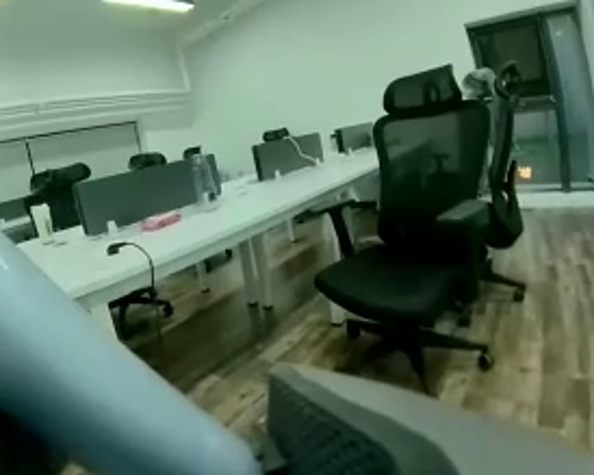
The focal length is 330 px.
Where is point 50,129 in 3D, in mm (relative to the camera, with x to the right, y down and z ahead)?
(-3088, -1429, 3261)

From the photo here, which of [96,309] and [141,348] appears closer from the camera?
[96,309]

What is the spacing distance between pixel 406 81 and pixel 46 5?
13.650 ft

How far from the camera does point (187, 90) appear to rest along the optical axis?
15.354 ft

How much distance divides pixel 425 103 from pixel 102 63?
4058 mm

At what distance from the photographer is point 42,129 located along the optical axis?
10.294 ft

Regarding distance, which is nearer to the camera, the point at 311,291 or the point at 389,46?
the point at 311,291

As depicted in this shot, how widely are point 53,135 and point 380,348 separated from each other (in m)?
4.45

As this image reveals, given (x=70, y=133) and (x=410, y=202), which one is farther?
(x=70, y=133)

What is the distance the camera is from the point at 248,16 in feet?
12.74

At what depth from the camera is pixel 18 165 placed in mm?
3059

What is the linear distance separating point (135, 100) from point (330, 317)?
12.776 feet

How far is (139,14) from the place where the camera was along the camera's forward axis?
3.73 meters

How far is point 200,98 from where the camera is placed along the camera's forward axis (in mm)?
4765

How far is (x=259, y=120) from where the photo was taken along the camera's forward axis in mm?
4445

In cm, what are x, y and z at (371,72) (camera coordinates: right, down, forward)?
(92.2, -178.5, 359.4)

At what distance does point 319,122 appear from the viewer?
4090 mm

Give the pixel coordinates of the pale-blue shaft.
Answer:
[27,324]
